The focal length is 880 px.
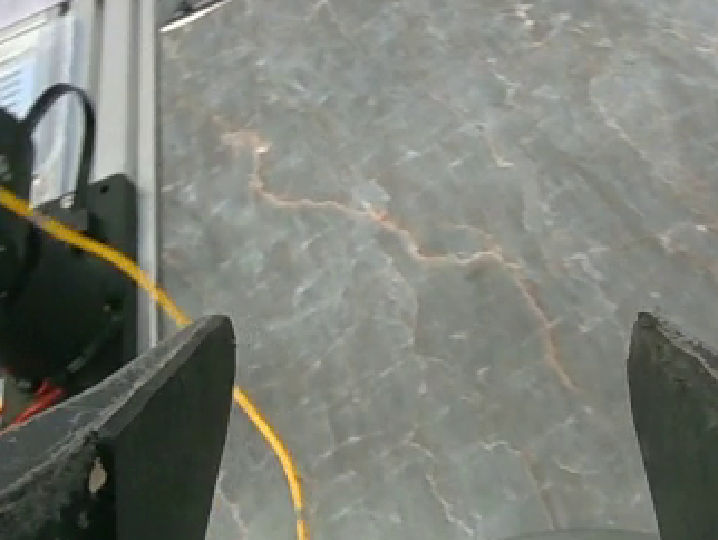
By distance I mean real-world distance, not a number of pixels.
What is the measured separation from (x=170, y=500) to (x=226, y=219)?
36.0 centimetres

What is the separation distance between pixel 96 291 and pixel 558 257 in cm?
22.6

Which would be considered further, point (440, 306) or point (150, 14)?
point (150, 14)

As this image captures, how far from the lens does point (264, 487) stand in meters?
0.376

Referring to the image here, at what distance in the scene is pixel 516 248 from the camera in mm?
389

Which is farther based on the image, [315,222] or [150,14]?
[150,14]

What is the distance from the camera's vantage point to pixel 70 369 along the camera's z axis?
0.427 metres

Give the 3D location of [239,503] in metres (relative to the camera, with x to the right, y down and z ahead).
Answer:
(-0.049, 0.098, 0.377)

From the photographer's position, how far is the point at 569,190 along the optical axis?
1.296ft

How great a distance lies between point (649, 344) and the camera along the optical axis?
13.6 cm

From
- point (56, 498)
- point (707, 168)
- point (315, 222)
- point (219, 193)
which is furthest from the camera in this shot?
point (219, 193)

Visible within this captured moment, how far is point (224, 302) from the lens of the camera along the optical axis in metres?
0.441

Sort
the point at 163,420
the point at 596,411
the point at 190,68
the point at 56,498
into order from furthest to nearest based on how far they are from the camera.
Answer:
the point at 190,68 > the point at 596,411 > the point at 163,420 > the point at 56,498

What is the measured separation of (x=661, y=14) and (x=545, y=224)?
13.7 centimetres

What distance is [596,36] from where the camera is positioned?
1.442 feet

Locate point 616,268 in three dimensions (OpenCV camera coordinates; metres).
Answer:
(0.110, 0.000, 0.364)

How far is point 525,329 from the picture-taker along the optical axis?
36.7 cm

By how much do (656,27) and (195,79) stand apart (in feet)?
0.924

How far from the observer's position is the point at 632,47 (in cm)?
42.6

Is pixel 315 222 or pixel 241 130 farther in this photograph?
pixel 241 130

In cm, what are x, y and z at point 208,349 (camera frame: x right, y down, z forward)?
(-2.3, 1.2, 14.1)

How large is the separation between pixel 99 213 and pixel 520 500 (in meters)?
0.289

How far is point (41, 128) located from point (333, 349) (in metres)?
0.289
